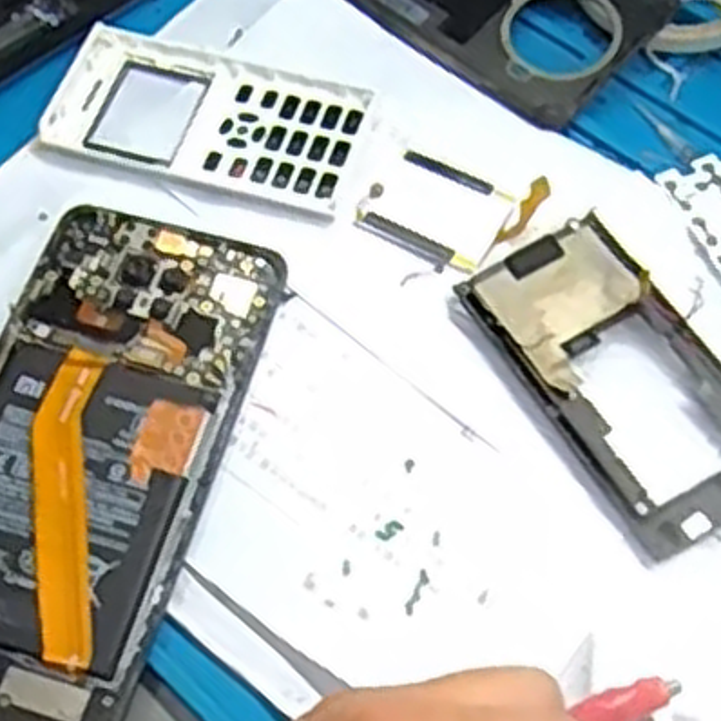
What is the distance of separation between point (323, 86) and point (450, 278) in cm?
8.7

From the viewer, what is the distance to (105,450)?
335 millimetres

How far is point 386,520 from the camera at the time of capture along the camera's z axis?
0.337 metres

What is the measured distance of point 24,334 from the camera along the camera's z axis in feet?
1.161

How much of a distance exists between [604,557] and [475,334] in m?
0.077

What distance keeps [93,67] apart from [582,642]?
0.828 feet

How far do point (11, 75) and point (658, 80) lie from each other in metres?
0.227

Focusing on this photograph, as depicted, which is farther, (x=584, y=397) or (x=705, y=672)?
(x=584, y=397)

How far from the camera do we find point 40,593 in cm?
31.2

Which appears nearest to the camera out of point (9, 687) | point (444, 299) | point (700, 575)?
point (9, 687)

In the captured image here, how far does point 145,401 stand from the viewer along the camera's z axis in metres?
0.346

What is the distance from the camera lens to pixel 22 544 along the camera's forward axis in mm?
321

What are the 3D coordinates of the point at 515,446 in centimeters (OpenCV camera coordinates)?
(4.4, 2.5, 34.8)

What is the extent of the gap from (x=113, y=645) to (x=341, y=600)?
62 millimetres

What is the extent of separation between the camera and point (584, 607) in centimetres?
32.4

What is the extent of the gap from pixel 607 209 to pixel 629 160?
0.083 ft

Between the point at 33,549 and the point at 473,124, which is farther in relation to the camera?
the point at 473,124

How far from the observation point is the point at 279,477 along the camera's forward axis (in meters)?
0.345

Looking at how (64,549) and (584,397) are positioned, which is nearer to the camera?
(64,549)

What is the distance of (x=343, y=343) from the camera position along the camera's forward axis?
36.9cm

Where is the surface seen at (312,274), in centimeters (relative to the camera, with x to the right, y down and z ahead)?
(-1.5, -2.7, 38.0)

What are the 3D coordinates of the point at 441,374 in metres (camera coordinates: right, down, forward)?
(0.024, 0.004, 0.362)

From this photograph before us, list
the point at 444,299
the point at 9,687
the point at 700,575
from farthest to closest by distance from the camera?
1. the point at 444,299
2. the point at 700,575
3. the point at 9,687
